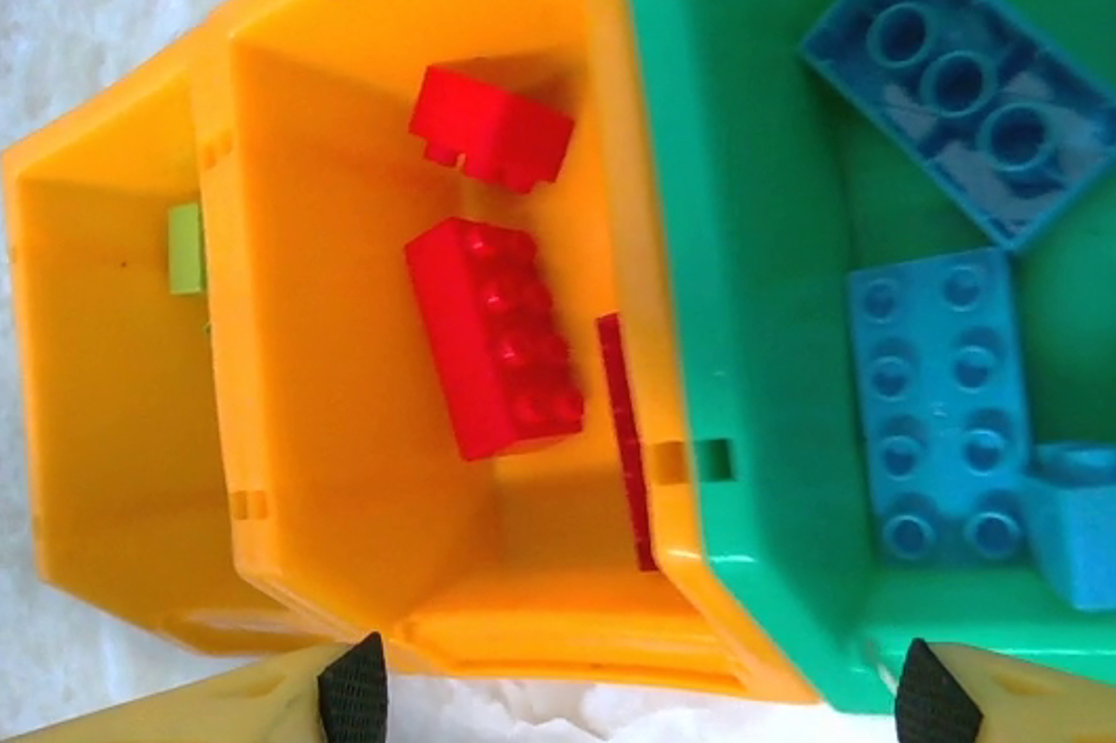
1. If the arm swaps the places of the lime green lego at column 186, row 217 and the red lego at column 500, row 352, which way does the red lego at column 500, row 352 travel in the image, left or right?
left
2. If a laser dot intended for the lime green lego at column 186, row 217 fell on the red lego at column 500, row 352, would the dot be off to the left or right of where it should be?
right
